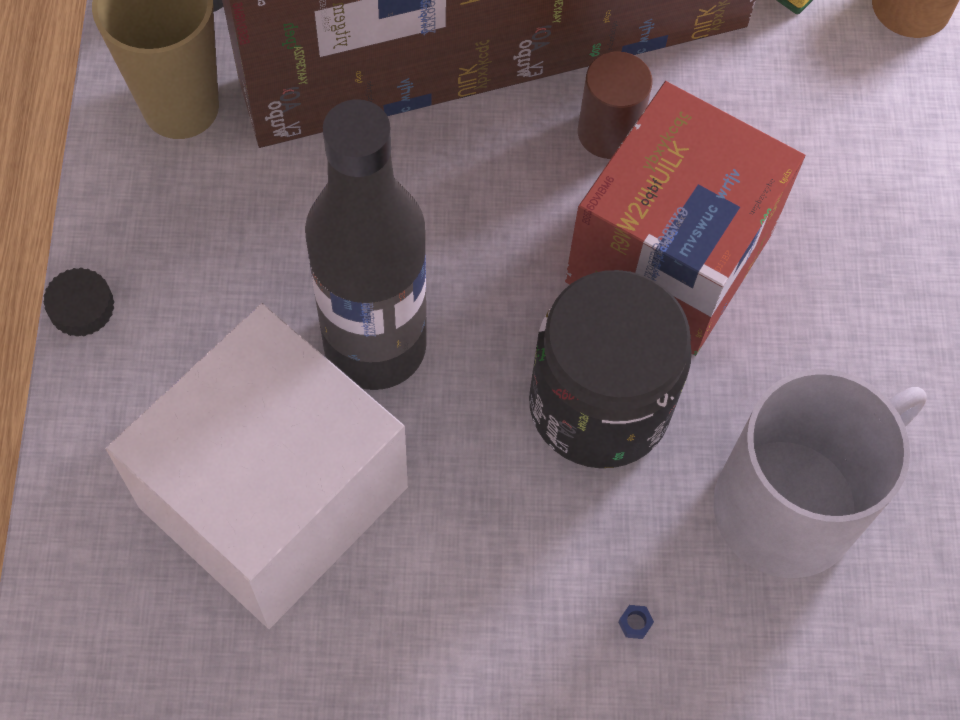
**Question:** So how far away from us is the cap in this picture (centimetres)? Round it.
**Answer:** Approx. 88 centimeters

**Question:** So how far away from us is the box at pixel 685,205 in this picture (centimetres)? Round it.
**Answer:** Approx. 82 centimeters

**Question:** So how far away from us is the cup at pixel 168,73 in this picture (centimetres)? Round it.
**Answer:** Approx. 86 centimeters

